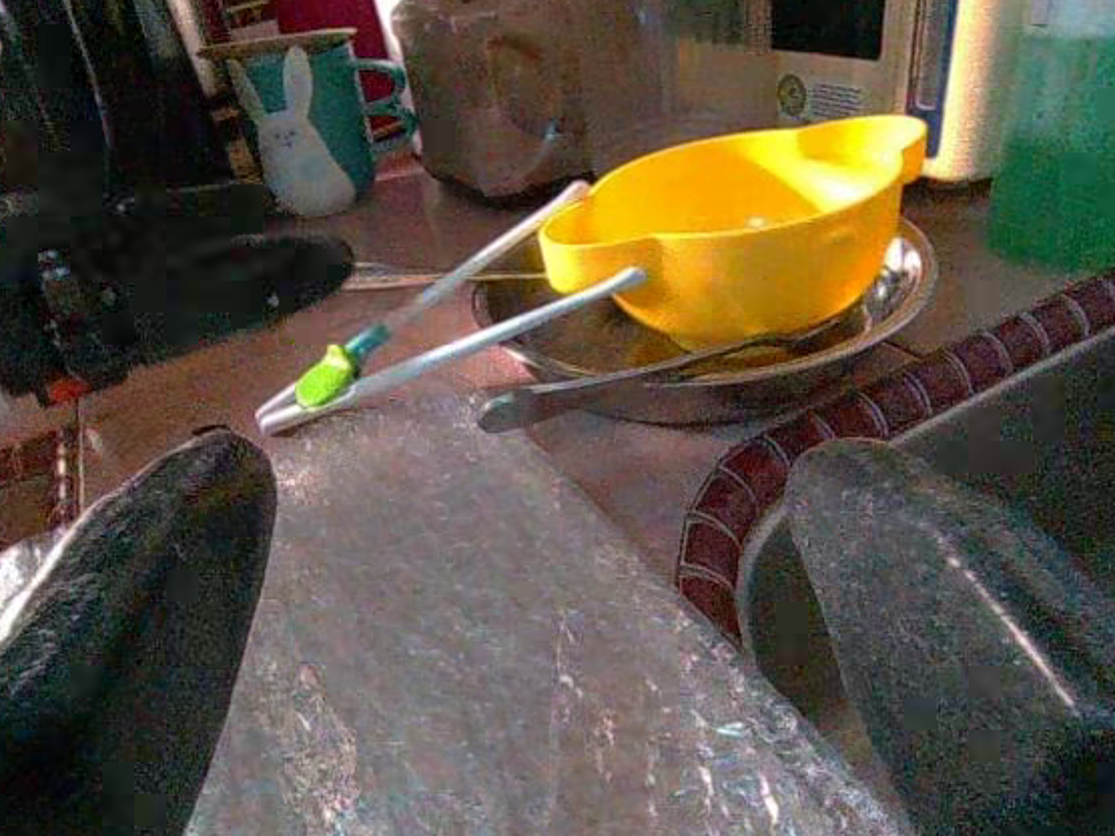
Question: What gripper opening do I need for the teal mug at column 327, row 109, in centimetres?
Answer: 10.5cm

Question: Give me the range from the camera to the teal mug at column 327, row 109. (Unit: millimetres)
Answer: 485mm

